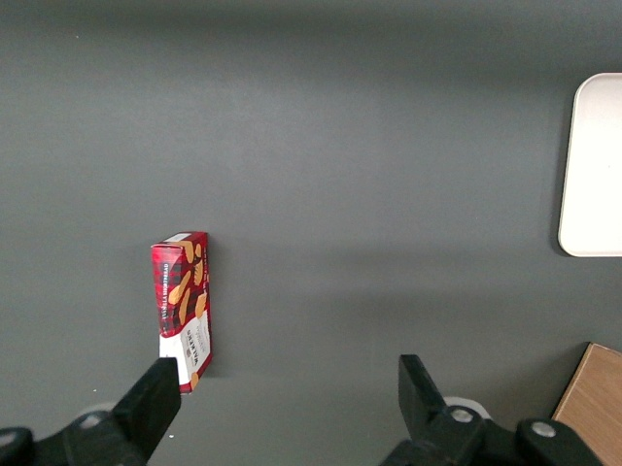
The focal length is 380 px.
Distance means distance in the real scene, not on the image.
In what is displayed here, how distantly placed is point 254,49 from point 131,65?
6.54 inches

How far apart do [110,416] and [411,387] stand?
8.8 cm

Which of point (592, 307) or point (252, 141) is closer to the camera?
point (252, 141)

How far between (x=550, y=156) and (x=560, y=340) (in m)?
0.279

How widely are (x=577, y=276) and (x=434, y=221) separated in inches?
9.34

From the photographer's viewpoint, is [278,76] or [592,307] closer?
[278,76]

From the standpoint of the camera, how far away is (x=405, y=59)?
1.664ft

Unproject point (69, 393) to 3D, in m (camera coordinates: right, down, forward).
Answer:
(-0.372, 0.238, 0.571)

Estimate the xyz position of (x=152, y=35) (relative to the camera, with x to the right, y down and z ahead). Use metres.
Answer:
(-0.215, -0.270, 0.498)

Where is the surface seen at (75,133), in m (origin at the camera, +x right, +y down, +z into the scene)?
(-0.328, -0.144, 0.515)

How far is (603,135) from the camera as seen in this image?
1.731 ft

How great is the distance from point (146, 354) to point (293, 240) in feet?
0.969

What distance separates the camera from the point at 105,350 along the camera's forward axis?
56.2cm

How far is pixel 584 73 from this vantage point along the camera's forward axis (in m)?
0.516

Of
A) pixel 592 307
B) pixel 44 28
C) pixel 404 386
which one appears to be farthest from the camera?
pixel 592 307

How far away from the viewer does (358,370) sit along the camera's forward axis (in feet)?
1.893

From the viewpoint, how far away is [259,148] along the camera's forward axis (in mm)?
522

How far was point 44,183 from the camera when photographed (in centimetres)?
52.3

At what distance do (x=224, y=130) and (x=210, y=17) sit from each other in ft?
0.479

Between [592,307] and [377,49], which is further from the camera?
[592,307]

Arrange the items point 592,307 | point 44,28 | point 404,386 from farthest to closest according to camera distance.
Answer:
1. point 592,307
2. point 44,28
3. point 404,386

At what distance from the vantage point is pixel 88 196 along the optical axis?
527mm

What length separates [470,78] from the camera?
1.681 feet
